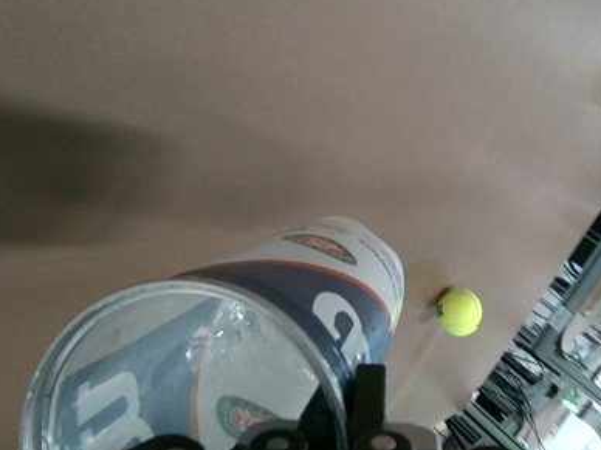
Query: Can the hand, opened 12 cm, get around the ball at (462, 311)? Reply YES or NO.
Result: YES
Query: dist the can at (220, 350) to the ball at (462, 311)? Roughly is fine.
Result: about 69 cm
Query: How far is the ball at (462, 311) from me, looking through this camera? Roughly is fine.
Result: about 87 cm
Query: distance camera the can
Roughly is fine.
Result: about 21 cm
